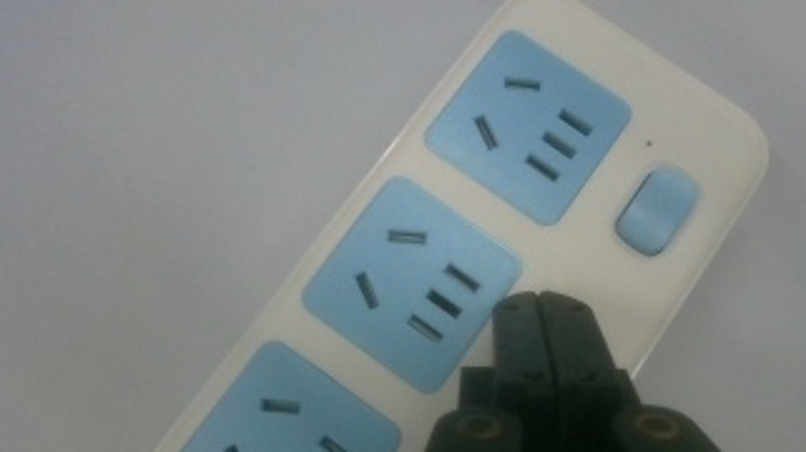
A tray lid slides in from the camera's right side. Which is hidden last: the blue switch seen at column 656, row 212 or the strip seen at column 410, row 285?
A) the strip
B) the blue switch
A)
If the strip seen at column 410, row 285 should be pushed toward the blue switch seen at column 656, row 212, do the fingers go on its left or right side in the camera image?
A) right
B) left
B)
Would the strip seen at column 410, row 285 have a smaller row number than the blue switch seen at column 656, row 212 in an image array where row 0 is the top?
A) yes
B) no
B)
